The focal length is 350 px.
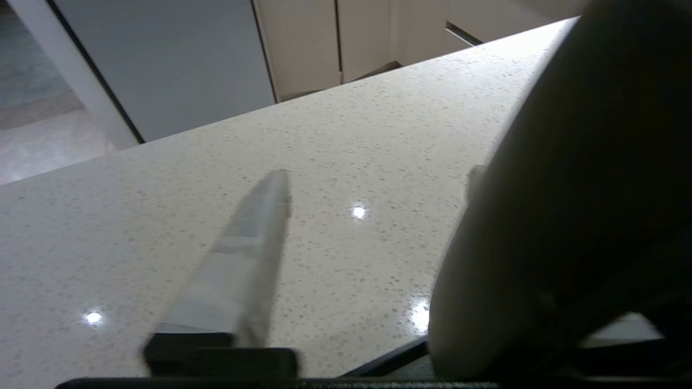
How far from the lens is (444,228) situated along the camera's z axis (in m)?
0.290

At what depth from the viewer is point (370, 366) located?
0.219 meters

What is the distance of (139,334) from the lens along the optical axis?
0.246 metres
